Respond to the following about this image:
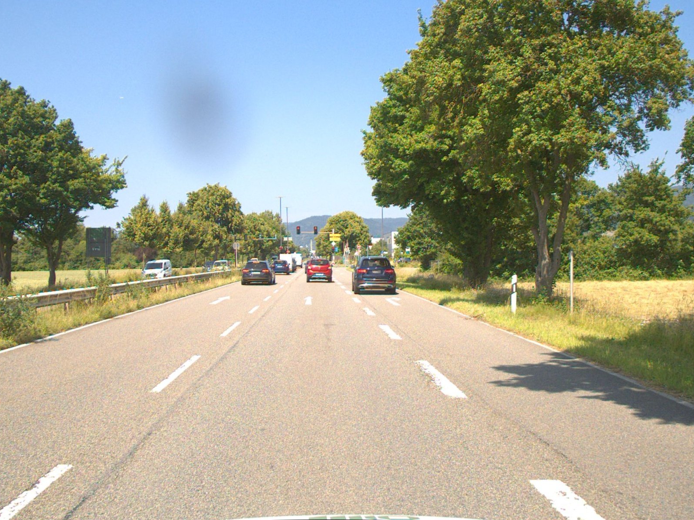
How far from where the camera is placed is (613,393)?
815cm

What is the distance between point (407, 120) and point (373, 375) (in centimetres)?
2452

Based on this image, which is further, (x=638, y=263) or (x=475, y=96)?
(x=638, y=263)

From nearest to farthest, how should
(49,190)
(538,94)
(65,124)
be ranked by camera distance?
(538,94) < (49,190) < (65,124)

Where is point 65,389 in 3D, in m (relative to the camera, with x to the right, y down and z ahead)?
(-3.35, 1.47, 8.25)

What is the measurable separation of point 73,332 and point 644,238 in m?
60.8

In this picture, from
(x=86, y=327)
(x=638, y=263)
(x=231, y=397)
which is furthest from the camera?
(x=638, y=263)

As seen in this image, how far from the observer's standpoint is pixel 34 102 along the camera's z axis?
151ft

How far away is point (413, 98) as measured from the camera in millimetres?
20040

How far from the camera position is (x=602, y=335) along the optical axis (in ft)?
47.6

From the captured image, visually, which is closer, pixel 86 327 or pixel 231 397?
pixel 231 397

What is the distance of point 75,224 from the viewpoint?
51736 mm

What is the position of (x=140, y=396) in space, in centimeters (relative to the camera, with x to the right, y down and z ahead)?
(-231, 146, 777)

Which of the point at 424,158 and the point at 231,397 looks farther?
the point at 424,158

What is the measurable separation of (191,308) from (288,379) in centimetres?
1320

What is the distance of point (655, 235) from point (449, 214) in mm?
38613

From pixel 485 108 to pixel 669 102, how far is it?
187 inches

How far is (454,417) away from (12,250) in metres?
47.6

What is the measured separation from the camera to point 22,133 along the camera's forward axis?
44.2m

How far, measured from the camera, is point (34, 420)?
6587 millimetres

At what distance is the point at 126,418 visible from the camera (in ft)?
21.9

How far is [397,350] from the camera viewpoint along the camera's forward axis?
1195 centimetres

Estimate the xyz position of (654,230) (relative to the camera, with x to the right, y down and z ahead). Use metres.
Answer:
(28.73, -2.60, 66.25)
